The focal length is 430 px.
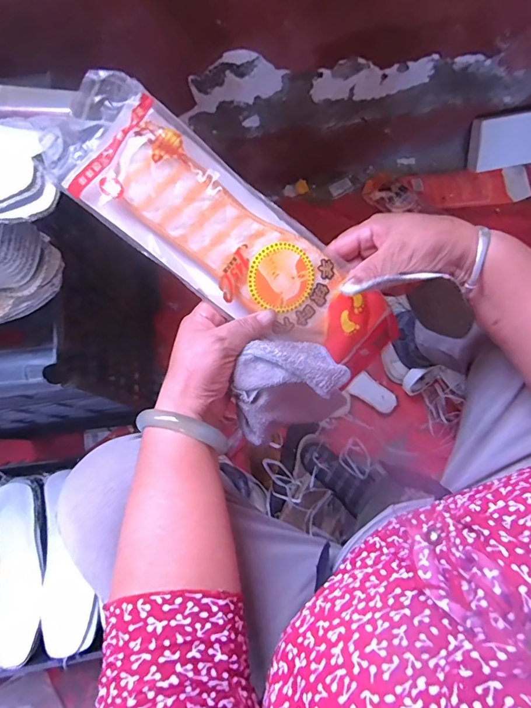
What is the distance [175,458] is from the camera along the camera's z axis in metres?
0.32

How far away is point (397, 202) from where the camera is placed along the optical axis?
3.009ft

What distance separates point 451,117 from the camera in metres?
0.90

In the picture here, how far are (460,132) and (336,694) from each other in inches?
41.41

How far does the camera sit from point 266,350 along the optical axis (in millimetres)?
334

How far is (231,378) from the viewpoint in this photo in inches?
13.59

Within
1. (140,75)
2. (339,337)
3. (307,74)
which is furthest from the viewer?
(307,74)

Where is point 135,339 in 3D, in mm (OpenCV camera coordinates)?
(-220, -25, 718)

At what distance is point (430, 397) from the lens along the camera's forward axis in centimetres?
83.5

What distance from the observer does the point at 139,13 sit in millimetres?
533

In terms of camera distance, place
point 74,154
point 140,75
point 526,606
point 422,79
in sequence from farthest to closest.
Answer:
1. point 422,79
2. point 140,75
3. point 74,154
4. point 526,606

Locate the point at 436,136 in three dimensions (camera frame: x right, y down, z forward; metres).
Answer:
(0.375, -0.479, 0.936)

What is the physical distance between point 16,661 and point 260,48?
92.1 cm

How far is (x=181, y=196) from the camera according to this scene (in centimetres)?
33.6

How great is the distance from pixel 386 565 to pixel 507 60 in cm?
89.6

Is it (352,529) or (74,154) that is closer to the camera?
(74,154)

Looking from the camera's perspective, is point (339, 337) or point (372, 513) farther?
point (372, 513)

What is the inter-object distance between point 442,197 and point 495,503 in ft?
2.69

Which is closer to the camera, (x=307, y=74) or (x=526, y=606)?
(x=526, y=606)

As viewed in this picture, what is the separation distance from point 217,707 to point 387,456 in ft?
1.87

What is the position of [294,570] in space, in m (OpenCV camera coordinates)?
(0.028, 0.212, 0.418)

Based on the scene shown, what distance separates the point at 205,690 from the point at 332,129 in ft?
2.87

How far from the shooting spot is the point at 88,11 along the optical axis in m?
0.52
